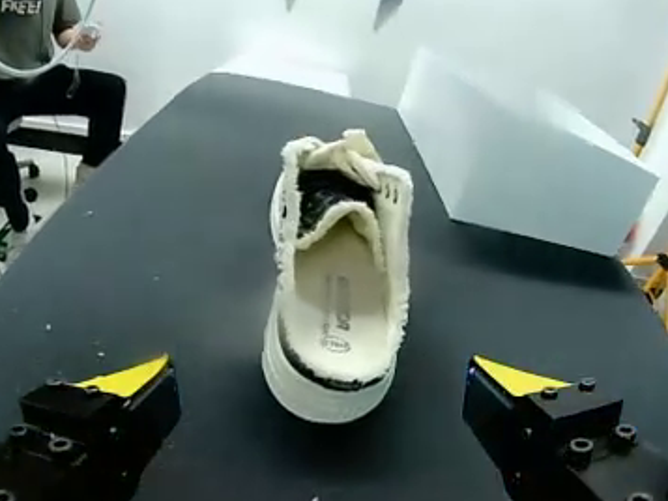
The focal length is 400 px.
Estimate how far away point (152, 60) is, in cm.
150.3
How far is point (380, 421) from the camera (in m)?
0.21
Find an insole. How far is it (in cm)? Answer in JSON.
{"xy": [334, 324], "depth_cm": 22.7}
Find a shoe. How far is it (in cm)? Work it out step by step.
Position in the image: (343, 204)
Endpoints: (278, 273), (407, 280)
Size in the image = √((407 − 278)² + (280 − 273)²) = 129 px
True size ≈ 7.5 cm
Depth = focal length × true size ÷ size in the image = 400 × 7.5 ÷ 129 = 23.3 cm
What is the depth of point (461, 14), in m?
1.34
